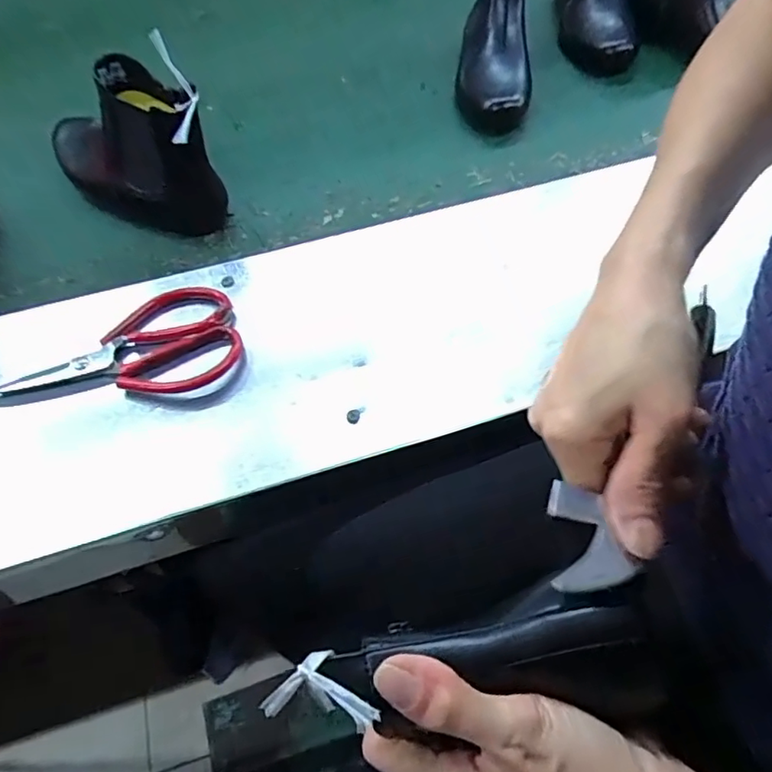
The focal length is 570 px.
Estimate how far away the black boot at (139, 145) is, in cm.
54.8
